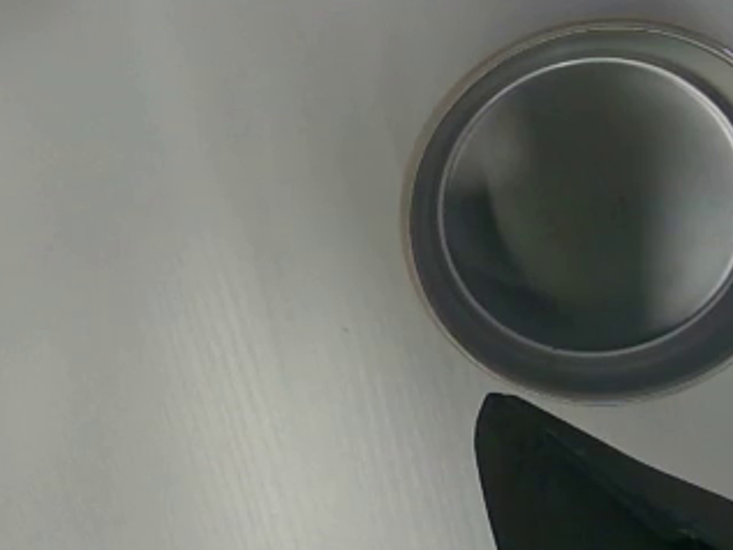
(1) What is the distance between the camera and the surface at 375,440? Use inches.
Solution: 13.7 inches
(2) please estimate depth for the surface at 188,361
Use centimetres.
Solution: 35.8 centimetres
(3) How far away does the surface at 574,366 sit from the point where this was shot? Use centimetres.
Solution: 31.6 centimetres
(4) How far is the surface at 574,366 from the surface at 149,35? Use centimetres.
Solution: 19.8 centimetres
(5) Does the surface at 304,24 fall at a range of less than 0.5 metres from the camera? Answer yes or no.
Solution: yes
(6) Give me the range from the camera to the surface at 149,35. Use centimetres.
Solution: 34.5 centimetres
